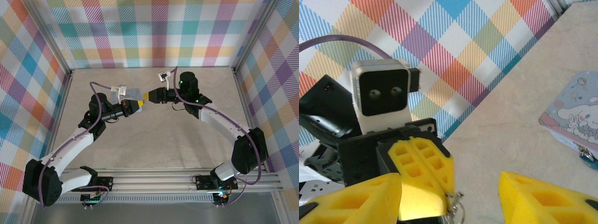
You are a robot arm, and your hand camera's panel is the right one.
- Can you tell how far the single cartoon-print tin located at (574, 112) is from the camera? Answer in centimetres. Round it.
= 31
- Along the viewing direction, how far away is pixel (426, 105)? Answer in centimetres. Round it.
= 71
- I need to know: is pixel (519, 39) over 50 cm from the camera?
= Yep.
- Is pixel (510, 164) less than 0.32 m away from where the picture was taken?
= Nope.
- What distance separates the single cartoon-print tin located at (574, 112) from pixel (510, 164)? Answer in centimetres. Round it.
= 19
